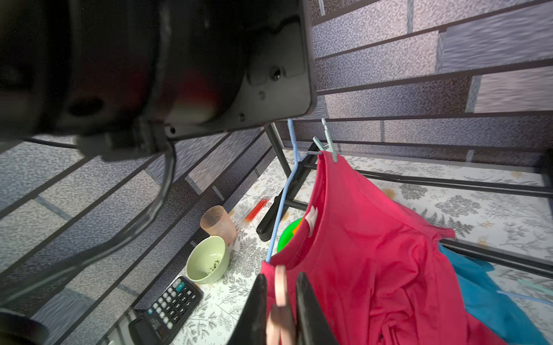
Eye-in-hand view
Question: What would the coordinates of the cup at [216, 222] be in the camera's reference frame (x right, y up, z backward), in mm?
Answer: (-192, -137, -590)

